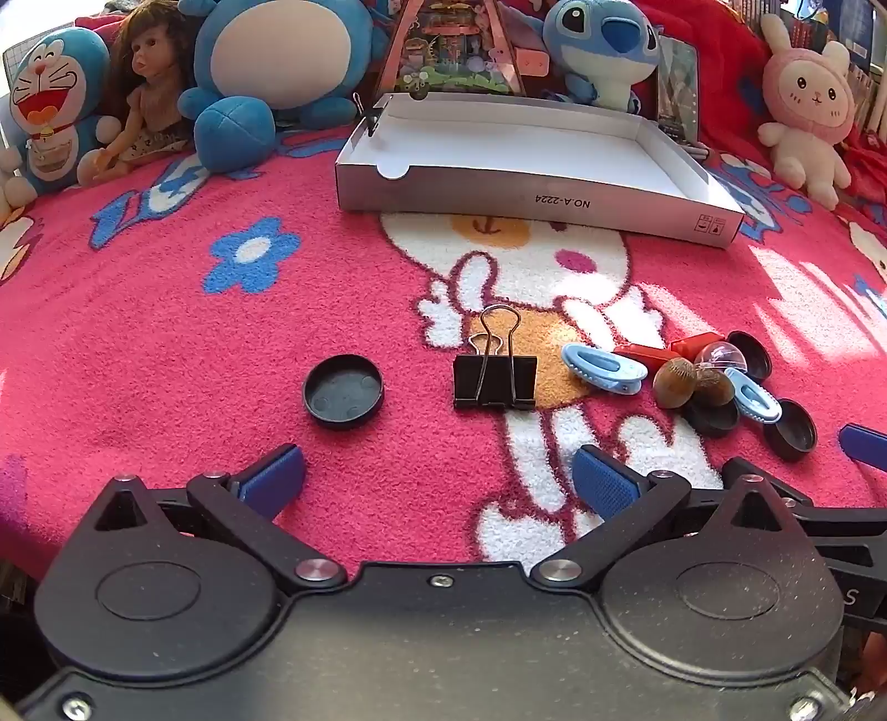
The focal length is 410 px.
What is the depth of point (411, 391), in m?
0.172
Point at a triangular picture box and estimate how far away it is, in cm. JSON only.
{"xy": [449, 50], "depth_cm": 37.8}
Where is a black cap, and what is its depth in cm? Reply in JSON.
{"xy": [342, 391], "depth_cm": 16.7}
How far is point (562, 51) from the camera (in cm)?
37.0
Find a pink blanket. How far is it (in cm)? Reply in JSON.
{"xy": [166, 344], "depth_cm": 18.4}
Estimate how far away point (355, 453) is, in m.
0.152
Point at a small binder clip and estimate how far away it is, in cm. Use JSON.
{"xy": [370, 119], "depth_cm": 32.4}
